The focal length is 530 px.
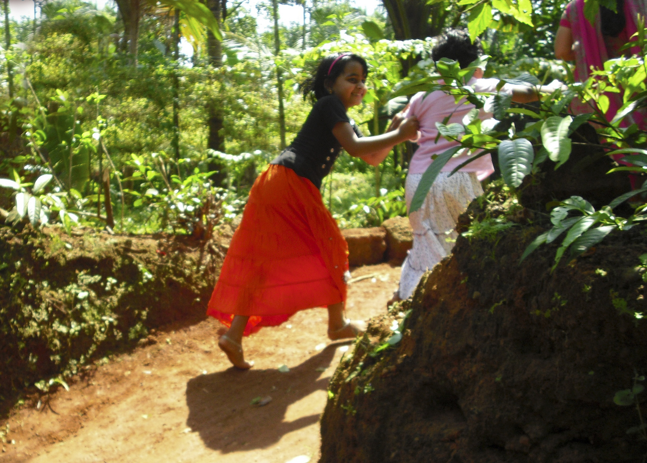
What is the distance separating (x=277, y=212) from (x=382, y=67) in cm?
251

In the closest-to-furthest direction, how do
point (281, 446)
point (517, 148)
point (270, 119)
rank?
point (517, 148), point (281, 446), point (270, 119)

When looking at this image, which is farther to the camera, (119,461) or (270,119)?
(270,119)

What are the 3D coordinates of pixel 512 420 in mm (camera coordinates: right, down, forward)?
(465, 466, 1302)

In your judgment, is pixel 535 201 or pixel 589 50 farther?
pixel 589 50

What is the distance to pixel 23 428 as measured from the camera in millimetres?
2869

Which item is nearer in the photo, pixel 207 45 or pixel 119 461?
pixel 119 461

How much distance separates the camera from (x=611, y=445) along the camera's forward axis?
46.0 inches

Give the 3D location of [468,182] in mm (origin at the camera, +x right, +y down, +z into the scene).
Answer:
(852, -286, 3109)

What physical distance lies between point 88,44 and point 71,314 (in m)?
4.84

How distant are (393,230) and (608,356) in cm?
401

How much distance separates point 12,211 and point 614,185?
3412 millimetres

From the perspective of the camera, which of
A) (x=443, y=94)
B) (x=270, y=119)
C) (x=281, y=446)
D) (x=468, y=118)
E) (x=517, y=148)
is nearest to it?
(x=517, y=148)

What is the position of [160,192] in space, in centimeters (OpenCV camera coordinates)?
(-202, -48, 656)

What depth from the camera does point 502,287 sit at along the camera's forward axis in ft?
4.76

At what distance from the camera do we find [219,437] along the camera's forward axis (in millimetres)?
2611

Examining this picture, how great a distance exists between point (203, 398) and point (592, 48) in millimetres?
2829

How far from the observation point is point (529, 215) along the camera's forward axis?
1502 millimetres

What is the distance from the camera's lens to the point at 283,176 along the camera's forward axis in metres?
3.01

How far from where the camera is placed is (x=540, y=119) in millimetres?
1277

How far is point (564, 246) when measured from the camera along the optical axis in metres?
1.11

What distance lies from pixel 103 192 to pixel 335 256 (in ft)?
7.48

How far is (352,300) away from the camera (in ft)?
14.2
